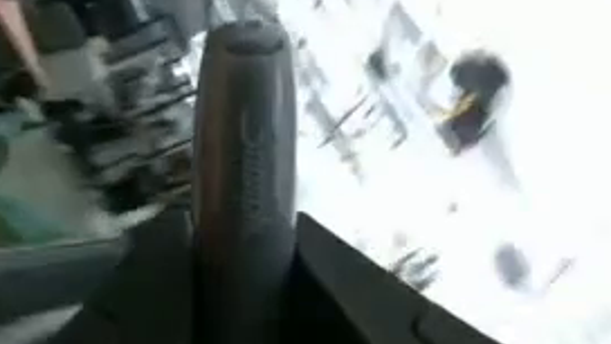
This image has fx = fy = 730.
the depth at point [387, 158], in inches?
193.7 in

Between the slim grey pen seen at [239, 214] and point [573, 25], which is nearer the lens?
The slim grey pen seen at [239, 214]

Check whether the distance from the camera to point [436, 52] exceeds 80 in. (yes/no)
Yes

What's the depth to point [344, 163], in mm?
5174 mm

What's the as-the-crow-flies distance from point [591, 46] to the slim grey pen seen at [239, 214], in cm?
367.5 cm

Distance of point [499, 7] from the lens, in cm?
382.6 cm

